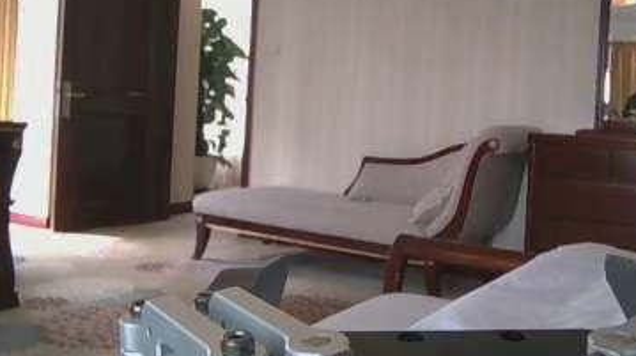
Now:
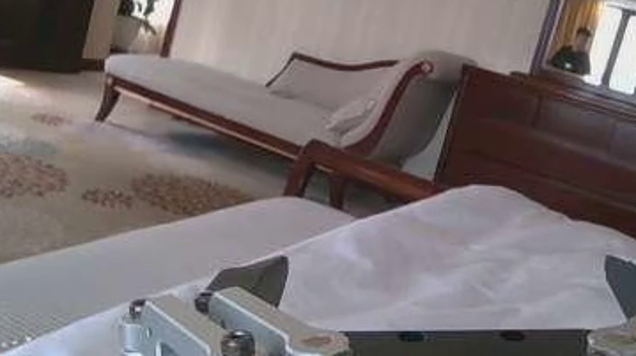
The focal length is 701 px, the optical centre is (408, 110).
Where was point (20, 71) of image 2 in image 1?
[116, 228]
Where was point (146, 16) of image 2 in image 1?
[220, 152]
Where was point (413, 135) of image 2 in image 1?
[495, 211]
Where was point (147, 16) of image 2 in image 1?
[222, 152]
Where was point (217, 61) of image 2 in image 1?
[293, 180]
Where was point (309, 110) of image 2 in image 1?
[389, 209]
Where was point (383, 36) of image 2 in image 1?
[445, 123]
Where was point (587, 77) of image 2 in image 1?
out of view
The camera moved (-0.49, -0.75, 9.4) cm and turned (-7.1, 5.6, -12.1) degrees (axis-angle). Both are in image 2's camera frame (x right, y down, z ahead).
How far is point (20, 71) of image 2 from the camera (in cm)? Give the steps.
Match in image 1: (116, 228)
Lens distortion: small
With the camera's turn undone = (116, 228) rotated by (7.1, -5.6, 12.1) degrees = (25, 71)
Shift in x = 25 - 20 = 5 px, too small to triangulate
Estimated depth ~ 434.8 cm
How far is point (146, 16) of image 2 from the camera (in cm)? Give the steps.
Match in image 1: (220, 152)
Lens distortion: small
With the camera's turn undone = (220, 152) rotated by (7.1, -5.6, 12.1) degrees = (148, 16)
Shift in x = 148 - 146 = 2 px, too small to triangulate
Estimated depth ~ 525.0 cm
